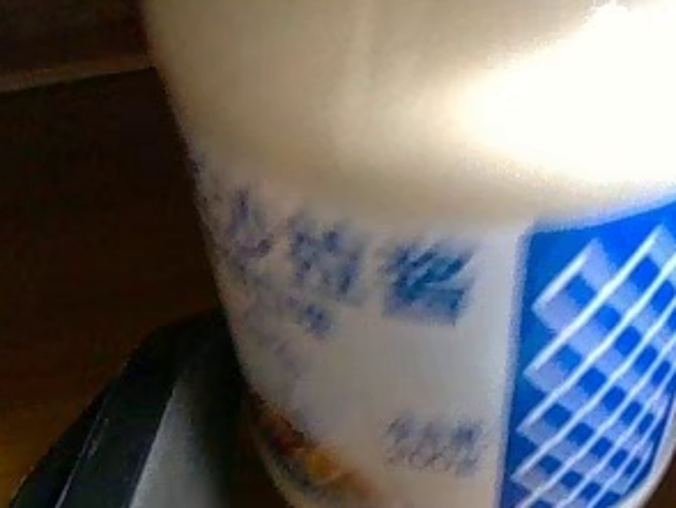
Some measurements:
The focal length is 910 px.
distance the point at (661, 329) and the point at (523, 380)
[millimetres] 14 millimetres
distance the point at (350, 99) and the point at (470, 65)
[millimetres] 9 millimetres
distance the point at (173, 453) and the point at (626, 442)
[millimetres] 44 millimetres
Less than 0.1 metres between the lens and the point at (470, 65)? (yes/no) yes
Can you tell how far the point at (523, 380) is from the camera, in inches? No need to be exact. 3 inches
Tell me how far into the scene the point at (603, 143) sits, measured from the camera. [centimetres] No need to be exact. 6 centimetres
